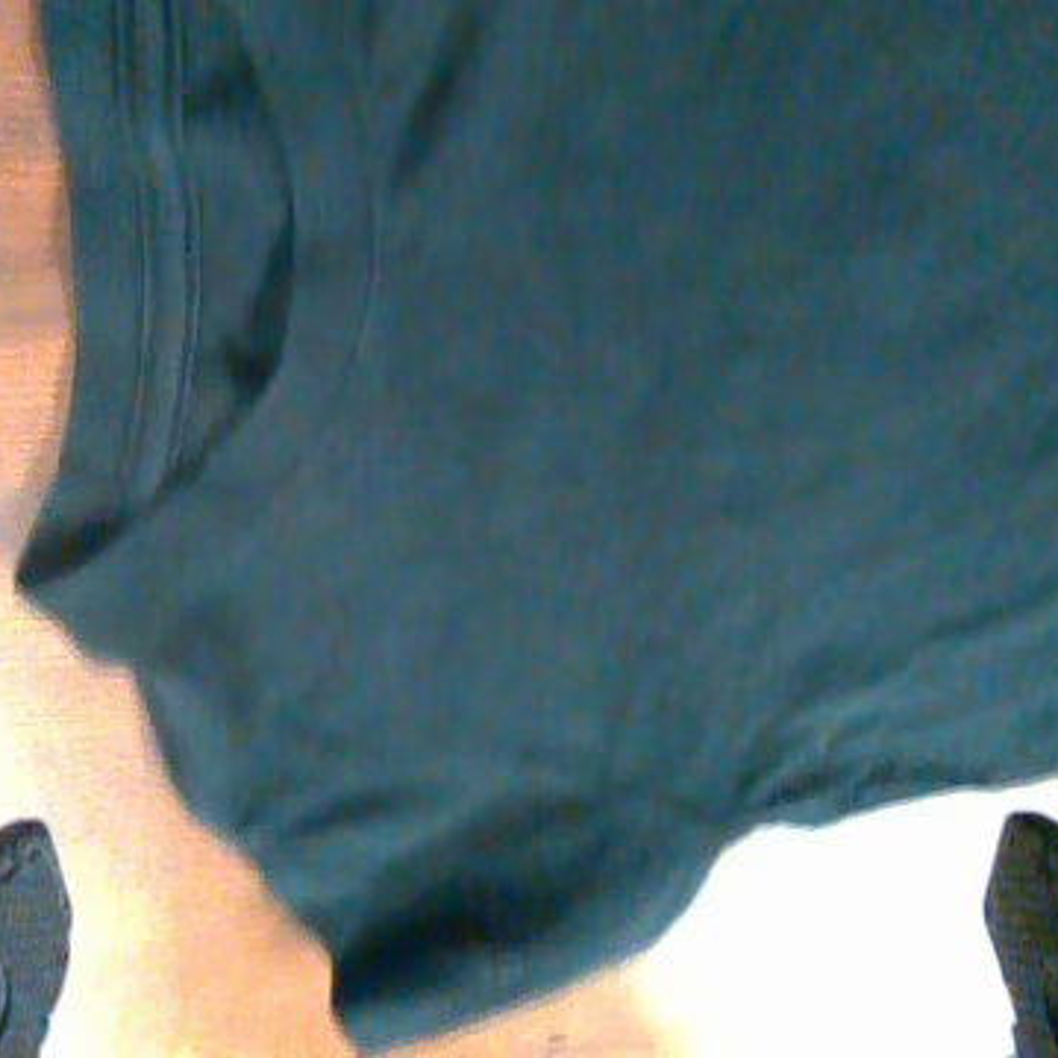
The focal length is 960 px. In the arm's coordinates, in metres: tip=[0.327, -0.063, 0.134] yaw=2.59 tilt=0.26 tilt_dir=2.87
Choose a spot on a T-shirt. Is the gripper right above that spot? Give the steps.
T-shirt: pixel (771, 415)
Going straight down, the gripper lands at: (380, 446)
Error right in the image ≈ 0.103 m
Error up in the image ≈ 0.001 m
Image right, in the arm's axes = (cos(yaw), sin(yaw)) = (cos(2.59), sin(2.59)) = (-0.852, 0.524)
Image up, in the arm's axes = (-sin(yaw), cos(yaw)) = (-0.524, -0.852)
Move = error right · image right + error up · image up = 0.103 · (-0.852, 0.524) + 0.001 · (-0.524, -0.852) = (-0.088, 0.053) m
New position = tip + move = (0.327, -0.063) + (-0.088, 0.053) = (0.239, -0.010) m
Distance to move = √((-0.088)² + 0.053²) = 0.103 m
Lined up (within 0.02 m)? 0.103 ≥ 0.02, so no
